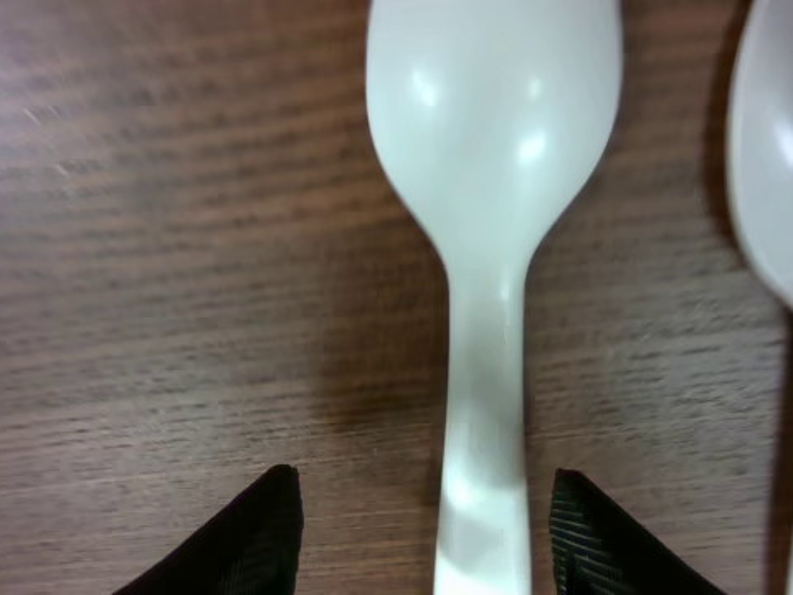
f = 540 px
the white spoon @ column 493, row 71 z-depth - 7.3cm
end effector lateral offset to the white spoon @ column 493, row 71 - Right by 0.9cm
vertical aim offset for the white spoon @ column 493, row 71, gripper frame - Up by 6.9cm
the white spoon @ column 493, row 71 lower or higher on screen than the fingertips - Higher
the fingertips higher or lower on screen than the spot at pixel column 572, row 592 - Higher
